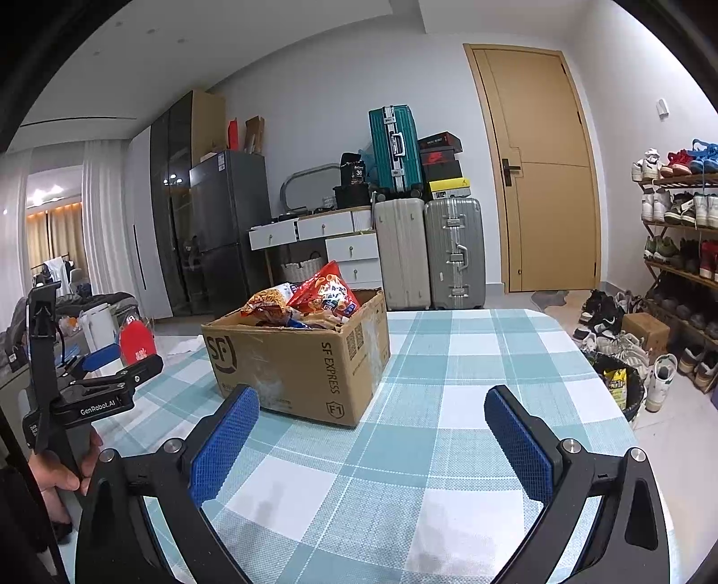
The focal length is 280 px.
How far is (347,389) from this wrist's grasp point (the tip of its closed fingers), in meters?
0.17

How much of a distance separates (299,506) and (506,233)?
2427mm

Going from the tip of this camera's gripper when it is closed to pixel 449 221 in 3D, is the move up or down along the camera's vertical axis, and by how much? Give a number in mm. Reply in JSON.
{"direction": "up", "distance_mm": 622}

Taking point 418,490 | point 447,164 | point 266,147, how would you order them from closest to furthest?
1. point 418,490
2. point 447,164
3. point 266,147

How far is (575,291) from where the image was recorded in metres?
2.04

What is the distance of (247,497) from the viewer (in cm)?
20.2

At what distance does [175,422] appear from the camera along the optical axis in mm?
321

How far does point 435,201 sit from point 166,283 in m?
3.14

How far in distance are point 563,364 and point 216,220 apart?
8.770ft

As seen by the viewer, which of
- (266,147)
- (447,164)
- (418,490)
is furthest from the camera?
(266,147)

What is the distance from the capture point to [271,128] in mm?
2264

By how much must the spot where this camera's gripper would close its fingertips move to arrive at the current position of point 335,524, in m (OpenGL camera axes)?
(-0.030, -0.142, -0.048)

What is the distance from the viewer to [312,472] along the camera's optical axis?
0.24 metres

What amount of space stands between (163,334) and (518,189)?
3810 millimetres

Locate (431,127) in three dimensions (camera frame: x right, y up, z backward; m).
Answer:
(0.526, 1.571, -1.954)

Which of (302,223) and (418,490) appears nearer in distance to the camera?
(418,490)

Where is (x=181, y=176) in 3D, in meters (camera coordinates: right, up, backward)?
(-2.036, 1.433, -2.186)

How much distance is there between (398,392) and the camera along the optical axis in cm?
36.0

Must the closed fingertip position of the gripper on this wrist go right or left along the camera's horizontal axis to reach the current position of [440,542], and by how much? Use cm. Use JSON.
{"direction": "right", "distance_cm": 5.2}

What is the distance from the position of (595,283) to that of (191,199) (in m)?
4.11

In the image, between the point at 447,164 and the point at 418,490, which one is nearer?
the point at 418,490

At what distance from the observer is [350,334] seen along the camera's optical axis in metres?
0.29

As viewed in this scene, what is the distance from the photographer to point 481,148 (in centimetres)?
192.0

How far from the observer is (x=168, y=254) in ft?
8.39

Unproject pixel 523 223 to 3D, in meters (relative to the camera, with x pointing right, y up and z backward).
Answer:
(1.324, 0.752, -2.036)

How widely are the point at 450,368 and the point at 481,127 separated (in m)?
2.37
